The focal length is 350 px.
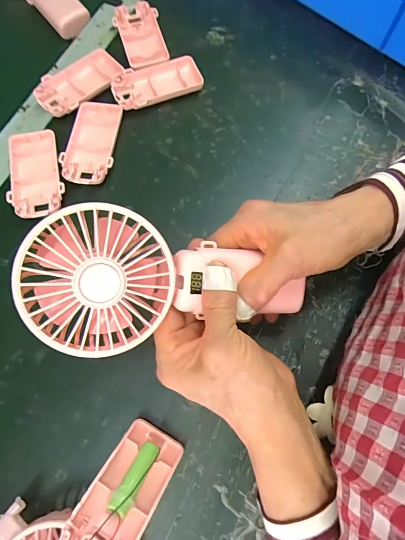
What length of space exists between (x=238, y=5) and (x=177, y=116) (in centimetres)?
19.1

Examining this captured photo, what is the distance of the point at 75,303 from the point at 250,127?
280 mm

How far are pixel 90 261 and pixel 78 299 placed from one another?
2.2cm

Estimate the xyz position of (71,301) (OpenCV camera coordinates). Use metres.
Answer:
(-0.073, 0.018, 0.194)

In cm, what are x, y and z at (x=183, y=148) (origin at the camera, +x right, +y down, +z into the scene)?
(-2.1, -12.8, 36.8)

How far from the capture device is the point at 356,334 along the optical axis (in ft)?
0.81

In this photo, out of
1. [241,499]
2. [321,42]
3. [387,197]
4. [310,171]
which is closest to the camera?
[387,197]

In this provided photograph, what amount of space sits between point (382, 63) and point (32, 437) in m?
0.52

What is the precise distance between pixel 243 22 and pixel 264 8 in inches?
1.38

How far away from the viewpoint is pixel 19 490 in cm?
27.0

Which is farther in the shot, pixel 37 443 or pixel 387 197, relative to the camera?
pixel 37 443

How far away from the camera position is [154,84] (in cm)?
38.4

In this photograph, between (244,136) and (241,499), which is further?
(244,136)

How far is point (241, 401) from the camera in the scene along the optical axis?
0.644 ft

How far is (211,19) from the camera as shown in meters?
0.43

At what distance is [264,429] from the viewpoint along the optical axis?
19.9 centimetres

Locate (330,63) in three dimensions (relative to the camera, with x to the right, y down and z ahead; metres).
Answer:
(0.148, -0.238, 0.402)

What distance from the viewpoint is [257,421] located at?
0.20m

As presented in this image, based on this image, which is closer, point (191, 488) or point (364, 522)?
point (364, 522)

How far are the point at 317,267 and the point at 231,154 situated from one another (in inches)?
7.74

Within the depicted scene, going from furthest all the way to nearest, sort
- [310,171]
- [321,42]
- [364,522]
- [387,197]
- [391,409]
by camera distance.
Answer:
[321,42] → [310,171] → [387,197] → [391,409] → [364,522]

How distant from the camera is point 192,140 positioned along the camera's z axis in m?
0.37

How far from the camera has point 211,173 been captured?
1.177 feet
